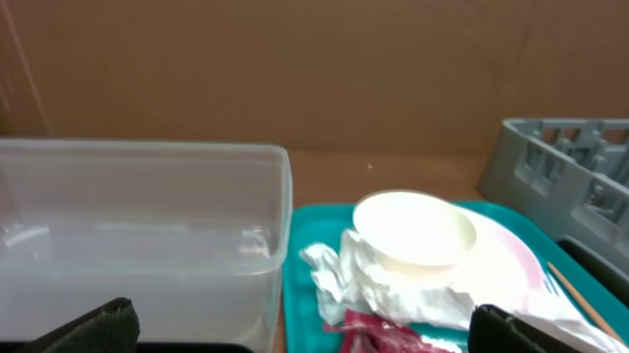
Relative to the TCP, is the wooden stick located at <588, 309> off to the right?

Yes

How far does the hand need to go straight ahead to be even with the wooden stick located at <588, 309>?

167 millimetres in the pointing direction.

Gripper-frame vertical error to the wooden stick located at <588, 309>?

The gripper should go 161 millimetres down.

